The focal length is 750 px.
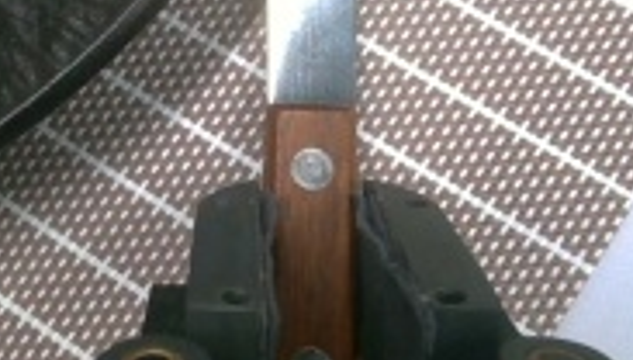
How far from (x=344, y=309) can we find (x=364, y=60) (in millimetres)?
41

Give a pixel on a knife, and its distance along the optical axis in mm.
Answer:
[309, 136], 98 mm

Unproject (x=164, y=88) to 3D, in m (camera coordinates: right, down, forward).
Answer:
(-0.024, -0.014, 0.117)

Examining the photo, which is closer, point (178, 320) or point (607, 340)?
point (178, 320)

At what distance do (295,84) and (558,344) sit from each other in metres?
0.05

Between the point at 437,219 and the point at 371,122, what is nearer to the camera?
the point at 437,219

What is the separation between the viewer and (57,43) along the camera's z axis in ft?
0.31

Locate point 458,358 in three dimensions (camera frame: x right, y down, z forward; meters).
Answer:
(0.013, 0.017, 0.074)

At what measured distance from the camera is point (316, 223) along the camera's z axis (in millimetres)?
95

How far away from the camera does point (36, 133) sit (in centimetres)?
11.5

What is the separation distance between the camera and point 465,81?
0.12m

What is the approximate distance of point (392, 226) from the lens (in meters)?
0.09

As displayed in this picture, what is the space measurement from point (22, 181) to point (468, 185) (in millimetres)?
69

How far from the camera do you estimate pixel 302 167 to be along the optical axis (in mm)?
97

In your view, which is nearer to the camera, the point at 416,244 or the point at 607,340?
the point at 416,244

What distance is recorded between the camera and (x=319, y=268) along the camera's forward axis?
9.3 centimetres

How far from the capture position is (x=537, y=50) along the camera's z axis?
4.70 inches

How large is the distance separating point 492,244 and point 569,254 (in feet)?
0.04
